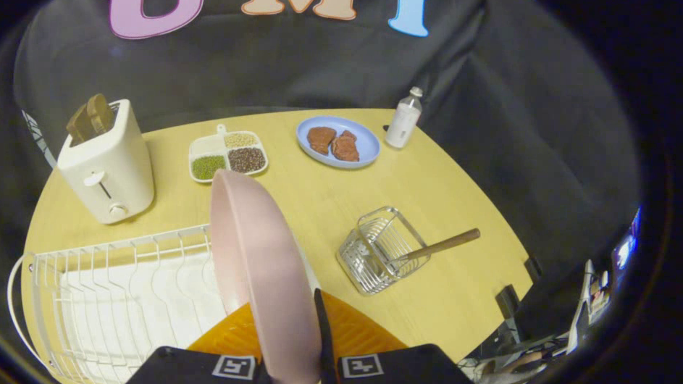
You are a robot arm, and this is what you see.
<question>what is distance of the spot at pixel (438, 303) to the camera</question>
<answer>34.1 centimetres</answer>
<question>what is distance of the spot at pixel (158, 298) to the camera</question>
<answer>22.2 centimetres</answer>
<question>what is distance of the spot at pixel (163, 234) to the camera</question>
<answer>22.0 centimetres</answer>
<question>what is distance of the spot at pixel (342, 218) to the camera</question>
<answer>43.2 centimetres</answer>
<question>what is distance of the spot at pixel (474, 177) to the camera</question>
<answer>109.1 centimetres</answer>
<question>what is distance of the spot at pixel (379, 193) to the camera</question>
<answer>51.4 centimetres</answer>
